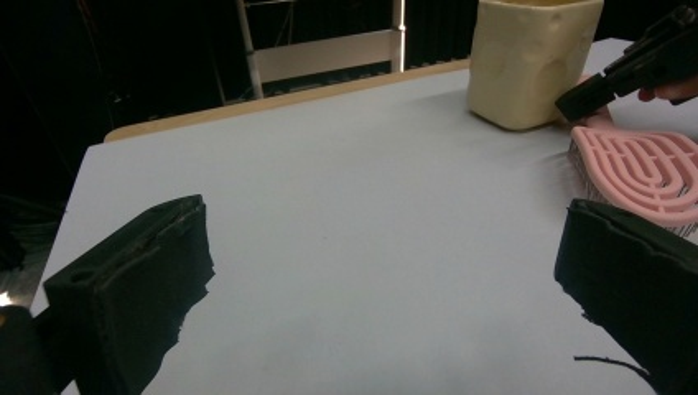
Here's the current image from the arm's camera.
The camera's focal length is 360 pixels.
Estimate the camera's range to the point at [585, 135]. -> 266 millimeters
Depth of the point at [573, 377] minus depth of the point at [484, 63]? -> -184 millimeters
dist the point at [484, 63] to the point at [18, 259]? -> 1494 millimeters
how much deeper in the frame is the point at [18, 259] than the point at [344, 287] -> 954 millimeters
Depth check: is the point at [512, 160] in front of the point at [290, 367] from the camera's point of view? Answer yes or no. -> No
